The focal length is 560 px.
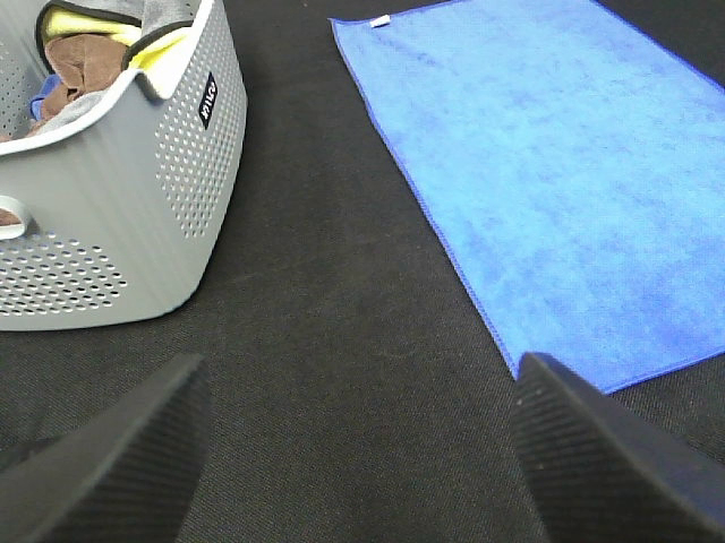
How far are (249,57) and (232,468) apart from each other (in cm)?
51.7

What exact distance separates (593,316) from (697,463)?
0.362m

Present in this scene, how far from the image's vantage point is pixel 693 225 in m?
0.462

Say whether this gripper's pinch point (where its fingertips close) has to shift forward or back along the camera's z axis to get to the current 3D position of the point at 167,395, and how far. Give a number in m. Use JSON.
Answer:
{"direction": "back", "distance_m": 0.024}

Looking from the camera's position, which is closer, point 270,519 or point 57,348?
point 270,519

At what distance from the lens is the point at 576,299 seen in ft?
1.401

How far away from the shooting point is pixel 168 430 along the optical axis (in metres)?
0.096

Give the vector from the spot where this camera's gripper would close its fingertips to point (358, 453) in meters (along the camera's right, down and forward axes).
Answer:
(-0.001, 0.103, 0.244)

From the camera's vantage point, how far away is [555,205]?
0.492 m

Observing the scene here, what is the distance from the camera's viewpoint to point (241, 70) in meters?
0.689

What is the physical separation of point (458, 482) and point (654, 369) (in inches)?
6.17

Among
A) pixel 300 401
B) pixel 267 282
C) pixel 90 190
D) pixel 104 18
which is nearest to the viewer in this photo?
pixel 90 190

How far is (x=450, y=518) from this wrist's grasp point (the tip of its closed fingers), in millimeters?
255

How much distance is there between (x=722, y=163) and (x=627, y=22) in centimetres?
25.7

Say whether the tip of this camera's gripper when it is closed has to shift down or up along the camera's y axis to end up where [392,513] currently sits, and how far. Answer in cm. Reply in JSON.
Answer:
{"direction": "down", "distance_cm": 12.9}

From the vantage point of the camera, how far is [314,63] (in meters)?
0.682

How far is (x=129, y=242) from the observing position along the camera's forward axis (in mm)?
376

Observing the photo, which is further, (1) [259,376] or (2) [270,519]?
(1) [259,376]

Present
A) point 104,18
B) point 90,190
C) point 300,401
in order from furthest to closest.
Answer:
point 104,18
point 300,401
point 90,190

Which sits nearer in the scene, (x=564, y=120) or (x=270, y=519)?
(x=270, y=519)

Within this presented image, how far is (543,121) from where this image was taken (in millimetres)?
567

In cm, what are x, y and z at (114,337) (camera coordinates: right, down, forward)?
(-19.4, 7.2, 44.4)

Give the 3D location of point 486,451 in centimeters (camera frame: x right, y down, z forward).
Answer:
(8.0, 13.1, 35.8)

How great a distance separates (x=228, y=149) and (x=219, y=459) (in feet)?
0.892

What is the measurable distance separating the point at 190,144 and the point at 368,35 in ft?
1.209

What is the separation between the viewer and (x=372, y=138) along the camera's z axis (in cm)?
57.8

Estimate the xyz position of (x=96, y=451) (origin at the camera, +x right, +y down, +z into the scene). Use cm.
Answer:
(-3.7, 2.9, 7.9)
